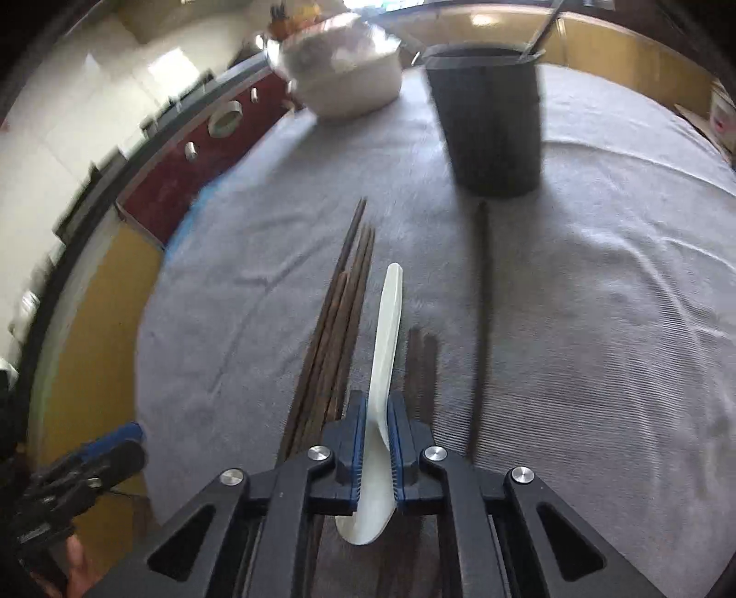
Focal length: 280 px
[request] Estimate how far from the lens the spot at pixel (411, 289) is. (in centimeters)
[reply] Somewhere near 16.1 centimeters.
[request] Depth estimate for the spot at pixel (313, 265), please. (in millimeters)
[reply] Somewhere near 201 millimeters.
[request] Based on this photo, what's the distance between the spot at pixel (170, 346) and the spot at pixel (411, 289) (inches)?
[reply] Best guess: 9.7 inches.
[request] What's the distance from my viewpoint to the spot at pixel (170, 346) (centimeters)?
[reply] 23.6 centimeters.
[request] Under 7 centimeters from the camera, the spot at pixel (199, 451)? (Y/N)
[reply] N
